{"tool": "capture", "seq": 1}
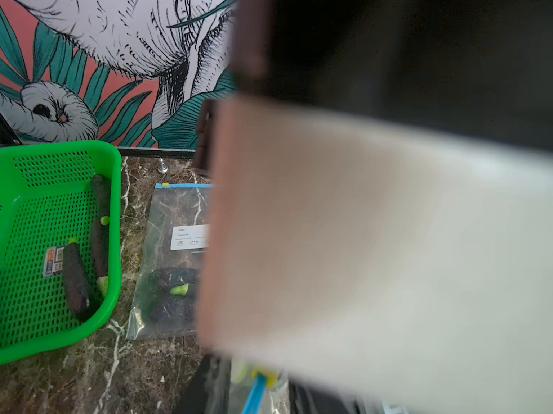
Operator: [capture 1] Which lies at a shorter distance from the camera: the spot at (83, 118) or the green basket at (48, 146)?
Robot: green basket at (48, 146)
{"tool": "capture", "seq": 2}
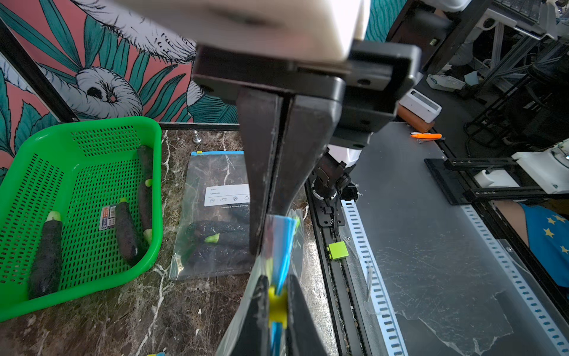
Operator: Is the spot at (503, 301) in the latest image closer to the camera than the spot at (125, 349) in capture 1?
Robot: No.
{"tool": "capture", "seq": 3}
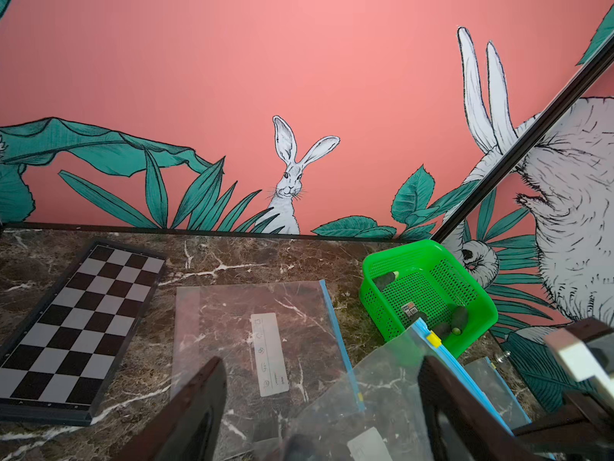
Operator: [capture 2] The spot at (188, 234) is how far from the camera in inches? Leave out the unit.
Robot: 17.2
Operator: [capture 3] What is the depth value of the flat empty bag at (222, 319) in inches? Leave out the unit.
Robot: 20.0
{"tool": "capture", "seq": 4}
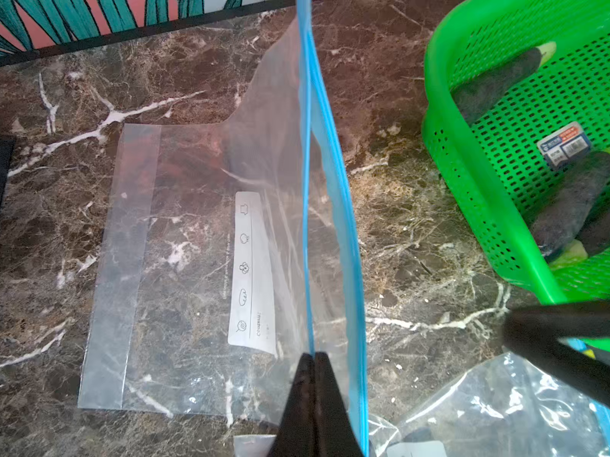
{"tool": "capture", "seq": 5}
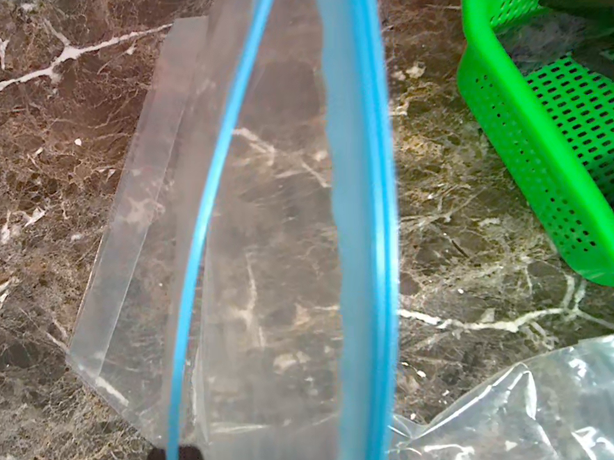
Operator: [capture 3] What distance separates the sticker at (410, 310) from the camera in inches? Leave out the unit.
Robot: 27.3
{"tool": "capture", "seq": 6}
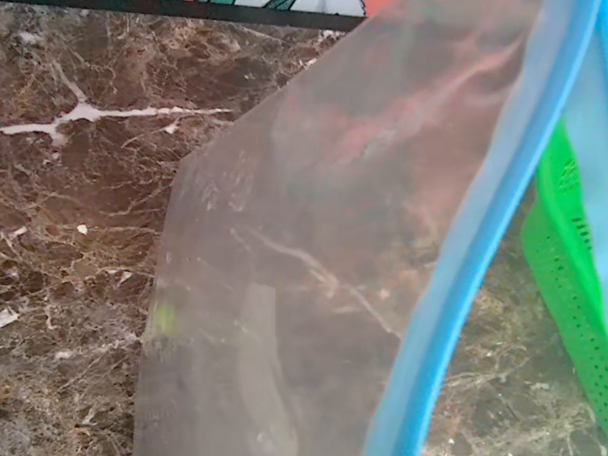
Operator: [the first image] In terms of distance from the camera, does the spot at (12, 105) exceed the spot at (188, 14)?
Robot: Yes.
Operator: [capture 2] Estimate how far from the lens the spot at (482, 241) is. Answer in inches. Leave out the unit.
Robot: 21.1
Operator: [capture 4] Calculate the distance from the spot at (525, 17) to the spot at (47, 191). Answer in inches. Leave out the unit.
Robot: 19.2
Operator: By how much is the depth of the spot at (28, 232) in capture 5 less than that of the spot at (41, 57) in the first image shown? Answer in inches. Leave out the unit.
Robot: 5.0
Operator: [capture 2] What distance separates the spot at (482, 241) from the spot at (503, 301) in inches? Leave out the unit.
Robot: 5.4
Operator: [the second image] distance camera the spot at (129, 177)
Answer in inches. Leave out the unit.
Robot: 20.2
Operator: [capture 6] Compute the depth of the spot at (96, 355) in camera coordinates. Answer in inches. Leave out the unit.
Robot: 15.2
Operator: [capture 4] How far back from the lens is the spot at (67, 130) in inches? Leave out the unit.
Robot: 11.3
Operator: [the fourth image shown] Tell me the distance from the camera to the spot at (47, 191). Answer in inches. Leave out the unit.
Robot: 11.0
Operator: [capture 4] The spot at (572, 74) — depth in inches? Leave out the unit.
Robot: 10.9
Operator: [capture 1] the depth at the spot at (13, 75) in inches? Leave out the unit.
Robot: 19.6
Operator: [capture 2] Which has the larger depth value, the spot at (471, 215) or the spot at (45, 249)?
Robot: spot at (471, 215)
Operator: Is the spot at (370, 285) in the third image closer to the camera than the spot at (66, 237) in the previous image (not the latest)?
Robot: No.
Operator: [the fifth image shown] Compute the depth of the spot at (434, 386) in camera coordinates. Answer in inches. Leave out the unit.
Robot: 15.3
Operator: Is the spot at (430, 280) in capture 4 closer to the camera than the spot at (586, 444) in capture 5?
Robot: Yes.
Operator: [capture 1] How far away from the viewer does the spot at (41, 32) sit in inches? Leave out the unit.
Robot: 17.6
